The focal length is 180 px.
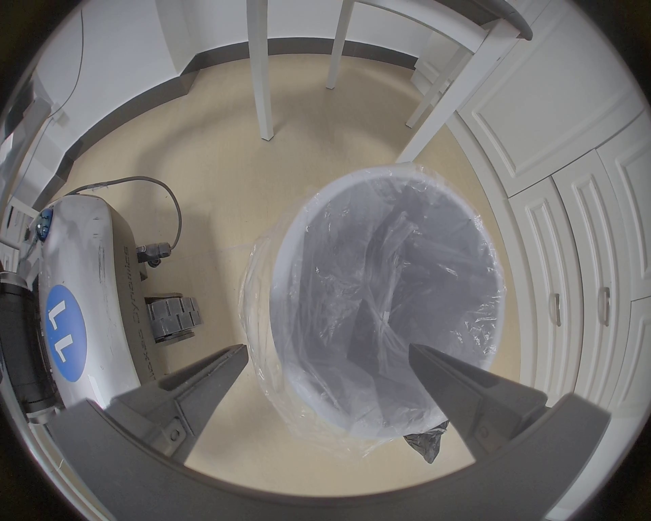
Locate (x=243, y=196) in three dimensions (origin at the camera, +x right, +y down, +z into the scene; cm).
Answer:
(-18.6, -14.6, 36.4)

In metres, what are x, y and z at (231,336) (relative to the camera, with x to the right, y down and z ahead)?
(-0.185, 0.148, 0.305)

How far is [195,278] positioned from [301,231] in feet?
1.074

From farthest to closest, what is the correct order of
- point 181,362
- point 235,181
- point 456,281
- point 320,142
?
point 320,142
point 235,181
point 181,362
point 456,281

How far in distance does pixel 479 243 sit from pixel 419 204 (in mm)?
79

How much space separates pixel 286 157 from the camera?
40.0 cm

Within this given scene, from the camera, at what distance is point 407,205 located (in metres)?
0.171

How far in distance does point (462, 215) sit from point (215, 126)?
643 millimetres

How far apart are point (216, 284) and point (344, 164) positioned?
41.4 centimetres

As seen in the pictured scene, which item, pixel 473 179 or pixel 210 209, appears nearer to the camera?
pixel 210 209

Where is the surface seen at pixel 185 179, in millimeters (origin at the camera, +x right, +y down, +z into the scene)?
(-359, -209, 350)

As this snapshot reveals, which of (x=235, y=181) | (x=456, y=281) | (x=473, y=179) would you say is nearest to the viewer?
(x=456, y=281)

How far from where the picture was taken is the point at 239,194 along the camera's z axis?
0.363m

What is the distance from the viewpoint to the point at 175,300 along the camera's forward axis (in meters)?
0.214

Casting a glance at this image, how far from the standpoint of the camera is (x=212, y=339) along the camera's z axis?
297mm

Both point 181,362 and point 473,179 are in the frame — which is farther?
point 473,179

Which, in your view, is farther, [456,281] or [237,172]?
[237,172]

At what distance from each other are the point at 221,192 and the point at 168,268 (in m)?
0.212

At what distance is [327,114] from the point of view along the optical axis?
0.455 metres

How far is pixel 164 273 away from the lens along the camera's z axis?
0.303 metres

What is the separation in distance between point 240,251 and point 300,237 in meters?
0.275

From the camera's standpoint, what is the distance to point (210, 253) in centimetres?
32.9

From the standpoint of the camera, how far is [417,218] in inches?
7.15
